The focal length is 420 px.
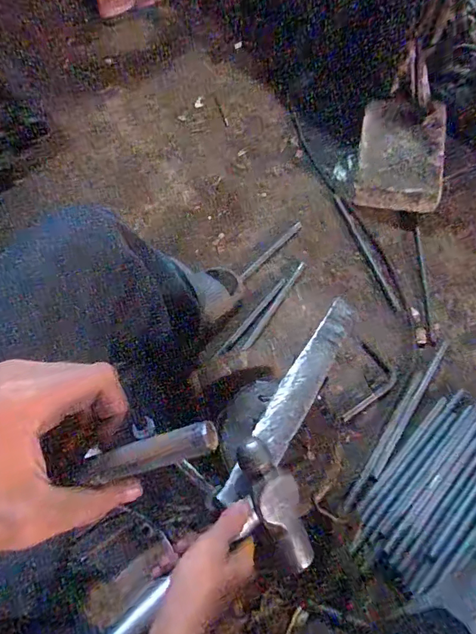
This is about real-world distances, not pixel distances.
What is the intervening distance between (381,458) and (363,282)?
406mm

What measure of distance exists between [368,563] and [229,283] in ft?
1.989

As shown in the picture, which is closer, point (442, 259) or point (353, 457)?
point (353, 457)

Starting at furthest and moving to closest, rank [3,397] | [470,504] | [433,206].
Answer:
1. [433,206]
2. [470,504]
3. [3,397]

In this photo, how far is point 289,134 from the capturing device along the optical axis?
116.5 centimetres

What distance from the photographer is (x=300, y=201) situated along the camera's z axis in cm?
108.5

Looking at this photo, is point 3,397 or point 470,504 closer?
point 3,397

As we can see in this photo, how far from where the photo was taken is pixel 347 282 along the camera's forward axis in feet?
3.287

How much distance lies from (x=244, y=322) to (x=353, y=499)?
411mm

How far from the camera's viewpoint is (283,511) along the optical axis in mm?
419

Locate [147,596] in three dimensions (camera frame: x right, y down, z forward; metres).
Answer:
(-0.080, 0.246, 0.368)

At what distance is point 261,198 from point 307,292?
0.296m

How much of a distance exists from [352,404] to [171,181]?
2.461ft

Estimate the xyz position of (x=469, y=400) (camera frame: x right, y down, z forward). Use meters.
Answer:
(0.472, 0.171, 0.853)

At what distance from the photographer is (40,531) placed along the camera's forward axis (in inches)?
8.06

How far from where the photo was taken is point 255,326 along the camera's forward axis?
0.923 meters

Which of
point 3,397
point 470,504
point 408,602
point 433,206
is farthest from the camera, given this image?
point 433,206

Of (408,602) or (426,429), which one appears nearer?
(408,602)

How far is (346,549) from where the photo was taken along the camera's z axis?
0.738 metres

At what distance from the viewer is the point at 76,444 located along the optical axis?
217mm

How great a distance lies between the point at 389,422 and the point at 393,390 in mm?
67

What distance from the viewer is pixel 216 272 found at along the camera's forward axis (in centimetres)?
95.8

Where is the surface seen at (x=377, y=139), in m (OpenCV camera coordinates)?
(0.357, -0.454, 1.069)
